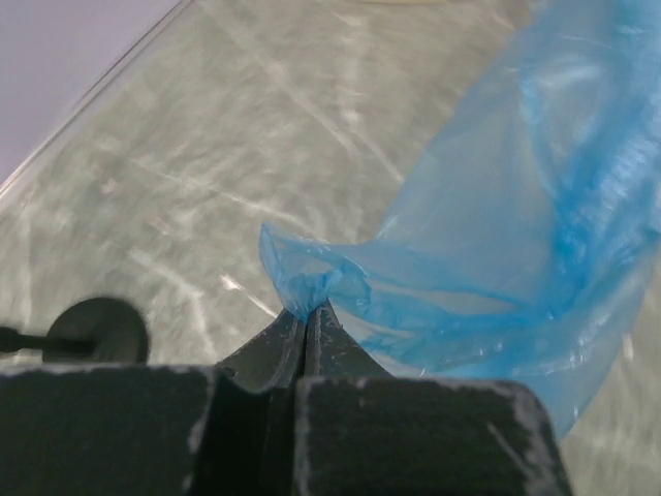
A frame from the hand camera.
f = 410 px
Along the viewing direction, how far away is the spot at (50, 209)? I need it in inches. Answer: 18.5 inches
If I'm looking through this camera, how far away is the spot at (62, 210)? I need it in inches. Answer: 18.5 inches
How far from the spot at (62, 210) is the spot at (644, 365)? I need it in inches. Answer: 24.7 inches
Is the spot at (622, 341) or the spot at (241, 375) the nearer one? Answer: the spot at (241, 375)
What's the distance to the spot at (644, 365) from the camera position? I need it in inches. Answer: 14.3 inches
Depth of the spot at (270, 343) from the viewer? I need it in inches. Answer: 3.7 inches
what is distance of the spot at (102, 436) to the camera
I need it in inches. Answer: 1.2 inches
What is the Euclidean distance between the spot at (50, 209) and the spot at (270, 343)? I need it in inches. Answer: 19.6 inches
